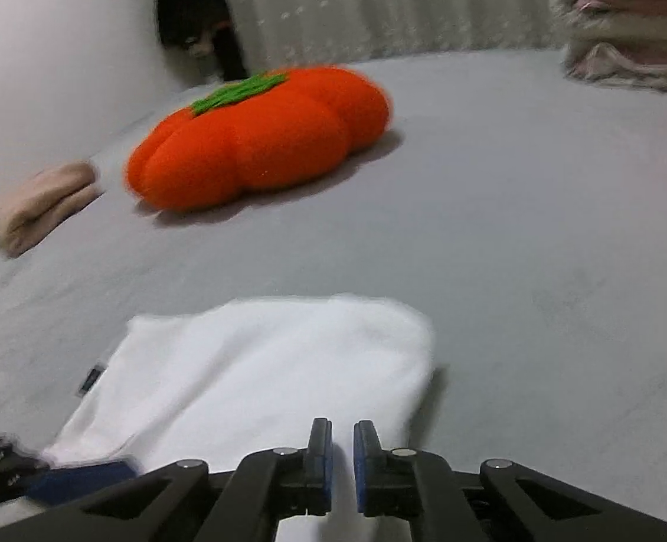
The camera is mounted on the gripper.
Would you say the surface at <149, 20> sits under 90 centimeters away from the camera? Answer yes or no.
No
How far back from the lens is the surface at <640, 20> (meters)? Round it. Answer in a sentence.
Along the camera's viewing axis, the surface at <640, 20> is 0.59 meters out.
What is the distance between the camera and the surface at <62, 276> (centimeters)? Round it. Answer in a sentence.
Seen from the camera, the surface at <62, 276> lies at a depth of 48 centimeters.
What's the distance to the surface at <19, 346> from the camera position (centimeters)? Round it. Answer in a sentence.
The surface at <19, 346> appears at a camera distance of 37 centimeters.
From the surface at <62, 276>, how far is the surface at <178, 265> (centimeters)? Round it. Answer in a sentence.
The distance of the surface at <62, 276> from the surface at <178, 265> is about 20 centimeters.
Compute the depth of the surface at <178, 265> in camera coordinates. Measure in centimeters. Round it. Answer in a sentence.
The surface at <178, 265> sits 41 centimeters from the camera.
